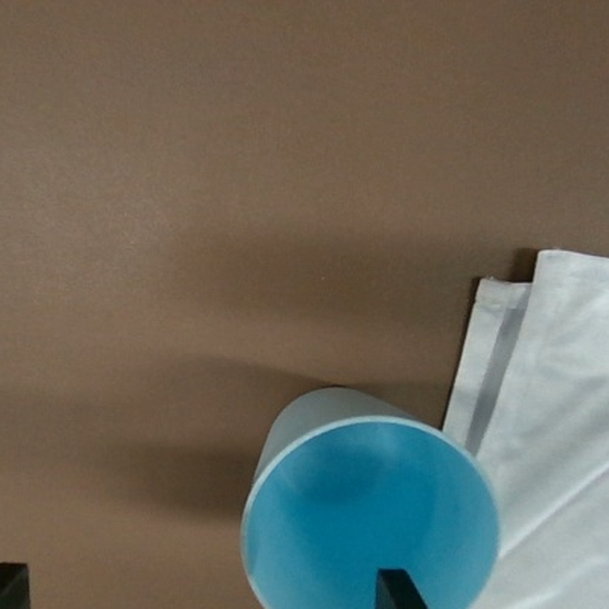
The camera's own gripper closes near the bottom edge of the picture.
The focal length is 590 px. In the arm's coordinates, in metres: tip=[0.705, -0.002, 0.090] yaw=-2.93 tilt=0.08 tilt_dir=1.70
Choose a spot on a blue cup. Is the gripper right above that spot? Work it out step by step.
Blue cup: at (363, 491)
Where the gripper would land: (218, 478)
Offset right in the picture: about 0.063 m
Offset up in the picture: about -0.005 m
Picture right, in the arm's axes = (cos(yaw), sin(yaw)) = (cos(-2.93), sin(-2.93)) = (-0.978, -0.210)
Picture up, in the arm's axes = (-sin(yaw), cos(yaw)) = (0.210, -0.978)
Move = offset right * picture right + offset up * picture up = 0.063 * (-0.978, -0.210) + (-0.005) * (0.210, -0.978) = (-0.063, -0.008) m
Goal = tip + move = (0.705, -0.002) + (-0.063, -0.008) = (0.642, -0.010) m
Distance to move = sqrt((-0.063)^2 + (-0.008)^2) = 0.064 m
Lined up (within 0.02 m)? 0.064 >= 0.02, so no
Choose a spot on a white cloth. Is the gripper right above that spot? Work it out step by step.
White cloth: at (586, 402)
Where the gripper would land: (218, 478)
Offset right in the picture: about 0.155 m
Offset up in the picture: about 0.033 m
Picture right, in the arm's axes = (cos(yaw), sin(yaw)) = (cos(-2.93), sin(-2.93)) = (-0.978, -0.210)
Picture up, in the arm's axes = (-sin(yaw), cos(yaw)) = (0.210, -0.978)
Move = offset right * picture right + offset up * picture up = 0.155 * (-0.978, -0.210) + 0.033 * (0.210, -0.978) = (-0.145, -0.065) m
Goal = tip + move = (0.705, -0.002) + (-0.145, -0.065) = (0.560, -0.067) m
Distance to move = sqrt((-0.145)^2 + (-0.065)^2) = 0.159 m
Lined up (within 0.02 m)? 0.159 >= 0.02, so no
